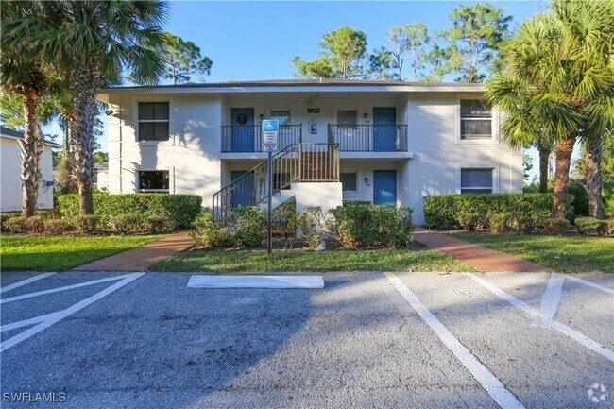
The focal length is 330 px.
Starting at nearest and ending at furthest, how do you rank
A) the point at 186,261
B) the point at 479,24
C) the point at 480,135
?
the point at 186,261 < the point at 480,135 < the point at 479,24

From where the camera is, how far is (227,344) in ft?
10.1

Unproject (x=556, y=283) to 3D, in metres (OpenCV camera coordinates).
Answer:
(3.80, 1.21, 5.00)

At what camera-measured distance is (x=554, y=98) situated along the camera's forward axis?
912 cm

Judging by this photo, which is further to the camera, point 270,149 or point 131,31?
point 131,31

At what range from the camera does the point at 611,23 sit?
860cm

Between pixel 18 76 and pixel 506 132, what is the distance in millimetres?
15483

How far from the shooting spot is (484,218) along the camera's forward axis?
10812 millimetres

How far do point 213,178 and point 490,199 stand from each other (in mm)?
10088

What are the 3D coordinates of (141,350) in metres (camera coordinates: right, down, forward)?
(-1.48, 1.31, 2.95)

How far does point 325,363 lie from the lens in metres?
2.75

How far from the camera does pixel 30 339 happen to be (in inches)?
125

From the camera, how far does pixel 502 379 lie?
2.51 meters

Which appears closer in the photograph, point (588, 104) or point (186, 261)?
point (186, 261)

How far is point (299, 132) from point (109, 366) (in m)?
11.2

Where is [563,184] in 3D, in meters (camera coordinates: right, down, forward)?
(7.88, -0.61, 10.12)

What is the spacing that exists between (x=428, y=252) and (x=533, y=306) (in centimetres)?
315

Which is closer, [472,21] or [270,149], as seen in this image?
[270,149]

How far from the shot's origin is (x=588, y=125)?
368 inches

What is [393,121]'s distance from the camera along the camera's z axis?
13992 mm

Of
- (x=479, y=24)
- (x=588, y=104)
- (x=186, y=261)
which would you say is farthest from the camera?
(x=479, y=24)

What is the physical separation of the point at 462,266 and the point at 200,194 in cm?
983

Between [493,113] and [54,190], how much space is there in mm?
26656
